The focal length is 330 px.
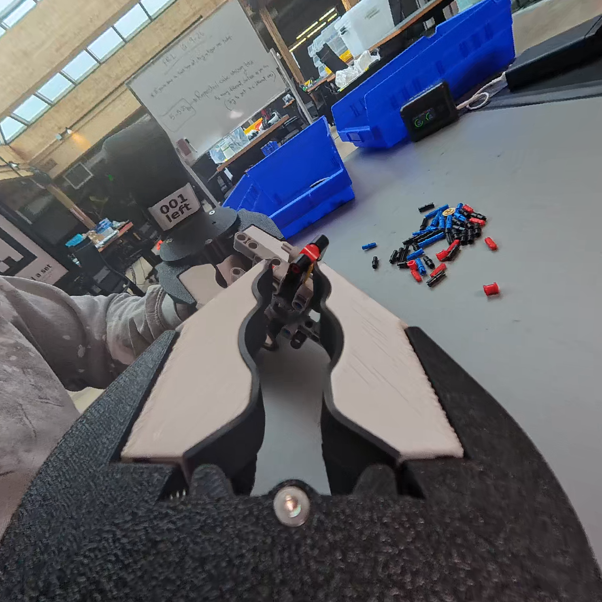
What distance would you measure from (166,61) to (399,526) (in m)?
2.695

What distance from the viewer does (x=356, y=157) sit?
69.6 cm

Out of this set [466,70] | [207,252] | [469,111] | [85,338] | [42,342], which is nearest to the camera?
[207,252]

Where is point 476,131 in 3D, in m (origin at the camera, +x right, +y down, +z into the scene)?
(0.234, -0.228, 0.436)

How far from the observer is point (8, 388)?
0.252 metres

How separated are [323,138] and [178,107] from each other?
1.955 m

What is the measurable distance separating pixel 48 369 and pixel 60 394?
29 mm

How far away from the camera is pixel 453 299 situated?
0.790 feet

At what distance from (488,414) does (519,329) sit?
15.0 centimetres

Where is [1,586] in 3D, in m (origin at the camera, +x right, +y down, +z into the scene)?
(-0.043, 0.040, 0.046)

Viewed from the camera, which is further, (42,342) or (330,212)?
(330,212)

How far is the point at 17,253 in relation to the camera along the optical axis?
0.743 metres

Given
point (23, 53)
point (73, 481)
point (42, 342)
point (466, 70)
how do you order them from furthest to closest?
1. point (23, 53)
2. point (466, 70)
3. point (42, 342)
4. point (73, 481)

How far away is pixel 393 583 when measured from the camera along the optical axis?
0.147 feet

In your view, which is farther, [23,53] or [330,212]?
[23,53]

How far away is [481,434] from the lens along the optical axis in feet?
0.223

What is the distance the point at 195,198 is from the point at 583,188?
30.4cm

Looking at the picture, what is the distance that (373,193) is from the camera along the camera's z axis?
48.8 cm

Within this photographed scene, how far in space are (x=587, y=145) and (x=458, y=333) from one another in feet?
0.720

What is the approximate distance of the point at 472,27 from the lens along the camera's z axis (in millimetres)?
531

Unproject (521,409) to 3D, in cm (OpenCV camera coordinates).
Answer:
(10.8, 5.3, 16.3)

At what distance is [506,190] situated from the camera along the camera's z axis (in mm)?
302

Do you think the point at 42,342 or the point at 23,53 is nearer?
the point at 42,342
